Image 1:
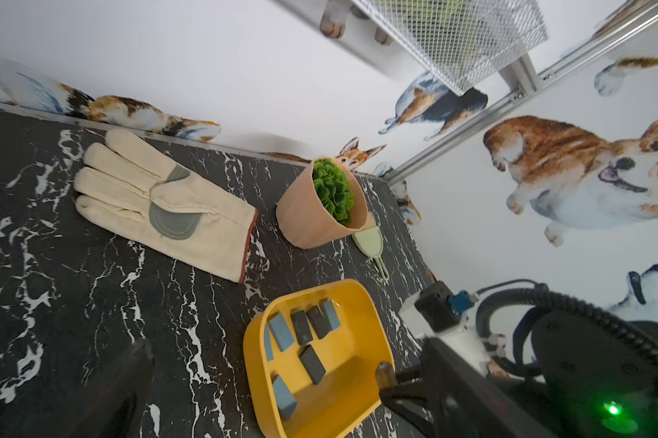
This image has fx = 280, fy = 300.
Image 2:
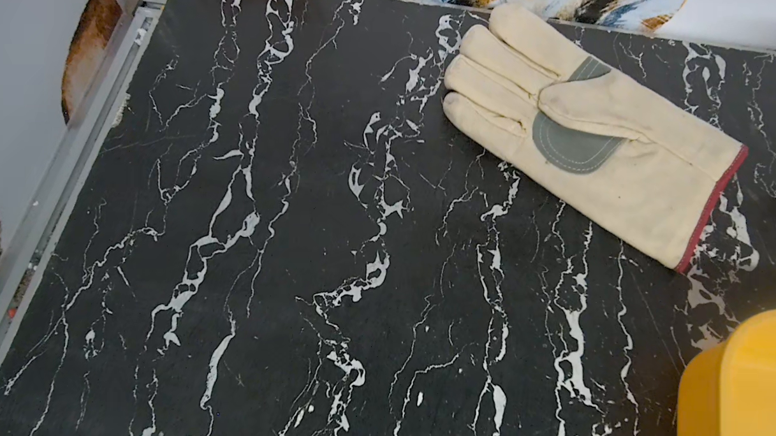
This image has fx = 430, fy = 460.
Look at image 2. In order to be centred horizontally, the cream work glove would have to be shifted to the left.
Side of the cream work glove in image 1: left.
